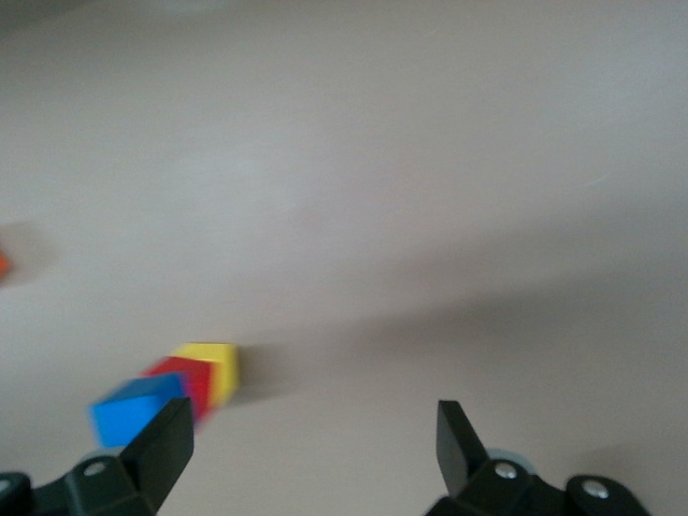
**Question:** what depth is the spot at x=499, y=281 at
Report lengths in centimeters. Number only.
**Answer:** 41.7

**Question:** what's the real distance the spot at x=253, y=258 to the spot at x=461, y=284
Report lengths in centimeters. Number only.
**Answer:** 21.5

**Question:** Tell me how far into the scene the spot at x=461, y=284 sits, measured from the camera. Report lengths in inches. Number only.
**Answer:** 16.5

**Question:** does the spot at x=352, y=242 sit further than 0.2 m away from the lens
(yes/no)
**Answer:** Yes

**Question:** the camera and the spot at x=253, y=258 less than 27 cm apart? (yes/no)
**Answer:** No

